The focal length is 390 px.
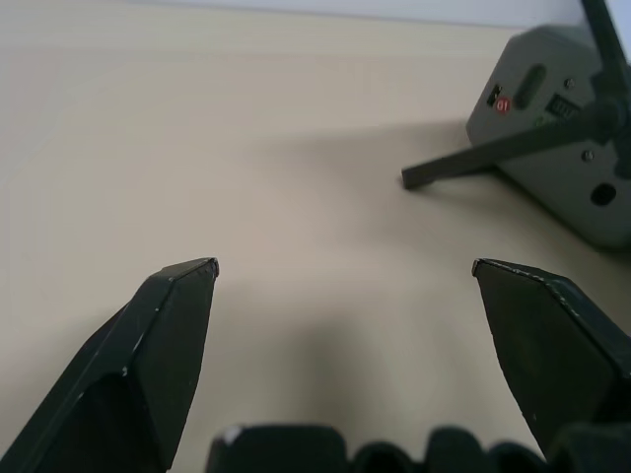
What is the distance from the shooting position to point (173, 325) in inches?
2.77

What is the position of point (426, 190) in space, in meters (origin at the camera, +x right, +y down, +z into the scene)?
(0.060, -0.026, 0.210)

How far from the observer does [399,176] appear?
214 mm

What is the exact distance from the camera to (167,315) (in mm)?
68

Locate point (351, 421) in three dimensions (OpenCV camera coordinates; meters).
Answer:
(0.010, 0.053, 0.112)

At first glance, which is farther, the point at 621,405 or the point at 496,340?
the point at 496,340

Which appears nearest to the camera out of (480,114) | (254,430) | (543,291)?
(254,430)

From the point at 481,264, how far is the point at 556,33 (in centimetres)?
15.4

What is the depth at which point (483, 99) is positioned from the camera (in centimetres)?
22.6

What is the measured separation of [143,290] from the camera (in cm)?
7.2

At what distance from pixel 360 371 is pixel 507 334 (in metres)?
0.051

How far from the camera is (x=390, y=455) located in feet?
0.185

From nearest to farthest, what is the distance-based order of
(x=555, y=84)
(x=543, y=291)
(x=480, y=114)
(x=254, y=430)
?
(x=254, y=430)
(x=543, y=291)
(x=555, y=84)
(x=480, y=114)

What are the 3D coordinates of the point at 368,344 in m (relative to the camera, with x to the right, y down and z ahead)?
(0.017, 0.035, 0.129)

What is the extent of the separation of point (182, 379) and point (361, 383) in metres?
0.063

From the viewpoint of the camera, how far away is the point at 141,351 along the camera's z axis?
0.060 meters

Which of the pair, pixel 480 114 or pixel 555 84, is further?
pixel 480 114

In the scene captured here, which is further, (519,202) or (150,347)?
(519,202)

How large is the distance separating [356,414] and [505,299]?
56 mm

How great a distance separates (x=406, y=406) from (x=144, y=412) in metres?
0.081

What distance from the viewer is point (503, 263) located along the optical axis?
0.092 metres

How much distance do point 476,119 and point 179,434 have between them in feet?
0.753

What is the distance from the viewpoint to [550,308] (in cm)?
7.1
